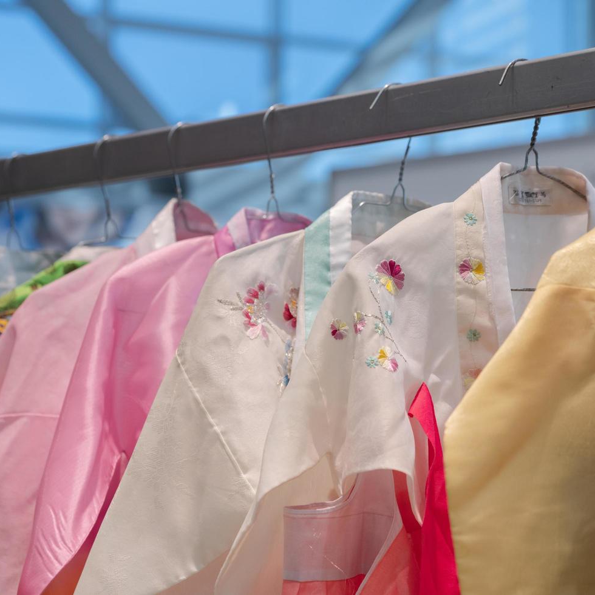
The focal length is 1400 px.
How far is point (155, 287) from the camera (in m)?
1.419
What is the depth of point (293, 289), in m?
1.331
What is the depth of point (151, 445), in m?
1.252
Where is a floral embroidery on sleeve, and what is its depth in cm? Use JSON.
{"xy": [381, 315], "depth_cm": 121.6}
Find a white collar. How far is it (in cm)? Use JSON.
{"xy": [498, 241], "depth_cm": 127.0}
